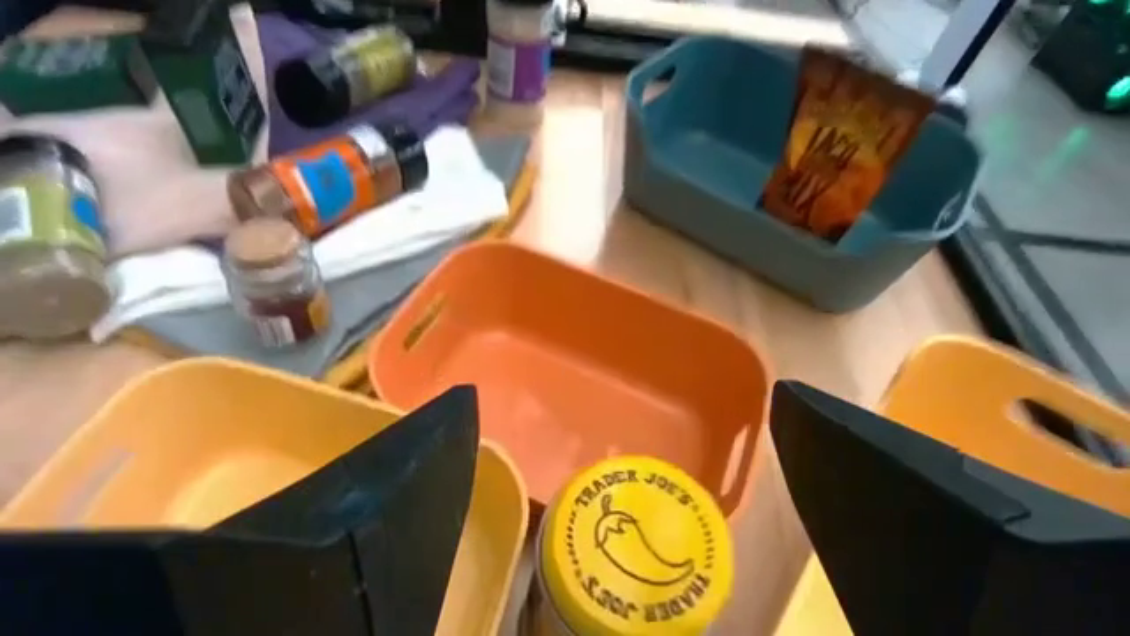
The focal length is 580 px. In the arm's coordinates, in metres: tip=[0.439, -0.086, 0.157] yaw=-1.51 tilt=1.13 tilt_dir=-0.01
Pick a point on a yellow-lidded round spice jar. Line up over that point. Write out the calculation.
Yellow-lidded round spice jar: pixel (638, 541)
Where the gripper would land: (576, 534)
Offset right in the image ~ 0.016 m
Offset up in the image ~ -0.001 m
Image right, in the arm's axes = (cos(yaw), sin(yaw)) = (cos(-1.51), sin(-1.51)) = (0.061, -0.998)
Image up, in the arm's axes = (-sin(yaw), cos(yaw)) = (0.998, 0.061)
Move = offset right * image right + offset up * image up = 0.016 * (0.061, -0.998) + (-0.001) * (0.998, 0.061) = (0.000, -0.016) m
Goal = tip + move = (0.439, -0.086) + (0.000, -0.016) = (0.439, -0.102) m
Distance to move = sqrt(0.000**2 + (-0.016)**2) = 0.016 m
Already lined up (within 0.02 m)? 0.016 < 0.02, so yes
